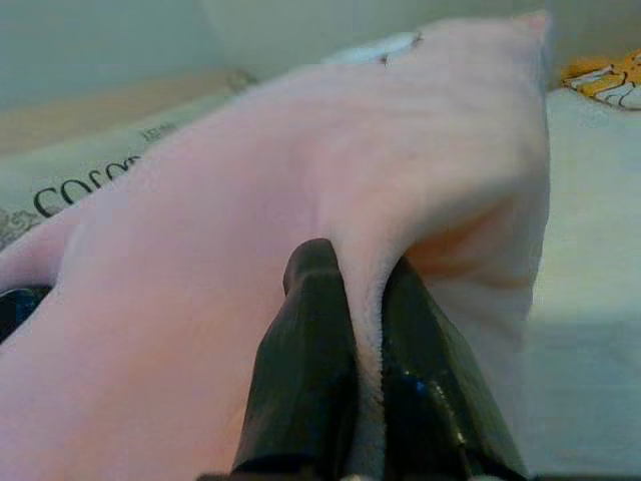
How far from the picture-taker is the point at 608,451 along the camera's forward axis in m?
0.294

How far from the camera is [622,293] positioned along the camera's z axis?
0.409m

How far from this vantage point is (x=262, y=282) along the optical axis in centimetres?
10.3

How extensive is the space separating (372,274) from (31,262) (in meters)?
0.141

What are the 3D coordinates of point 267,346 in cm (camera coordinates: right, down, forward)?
(-0.8, 1.7, 6.3)

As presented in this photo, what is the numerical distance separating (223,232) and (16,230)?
64.0 centimetres

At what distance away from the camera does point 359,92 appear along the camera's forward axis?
0.546ft

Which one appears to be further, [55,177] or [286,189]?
[55,177]

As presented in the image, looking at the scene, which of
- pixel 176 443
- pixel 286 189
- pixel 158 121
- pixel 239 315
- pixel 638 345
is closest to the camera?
pixel 176 443

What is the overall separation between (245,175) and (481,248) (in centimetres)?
7.6

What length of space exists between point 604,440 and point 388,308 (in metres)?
0.339

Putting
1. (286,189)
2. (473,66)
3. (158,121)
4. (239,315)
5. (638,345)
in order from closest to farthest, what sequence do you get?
1. (239,315)
2. (286,189)
3. (473,66)
4. (638,345)
5. (158,121)

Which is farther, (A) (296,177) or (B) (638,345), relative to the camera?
(B) (638,345)

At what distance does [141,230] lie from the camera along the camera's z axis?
0.130m

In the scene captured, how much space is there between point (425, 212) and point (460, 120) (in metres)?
0.062

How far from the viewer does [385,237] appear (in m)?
0.073

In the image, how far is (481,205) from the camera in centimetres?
9.0

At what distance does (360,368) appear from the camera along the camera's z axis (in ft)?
0.203

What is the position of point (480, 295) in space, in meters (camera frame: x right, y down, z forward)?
(0.042, 0.015, 0.107)

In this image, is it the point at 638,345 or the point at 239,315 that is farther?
the point at 638,345

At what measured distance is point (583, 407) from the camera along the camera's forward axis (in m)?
0.326

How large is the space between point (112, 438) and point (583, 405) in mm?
370

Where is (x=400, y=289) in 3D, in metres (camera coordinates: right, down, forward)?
(0.013, 0.009, 0.067)
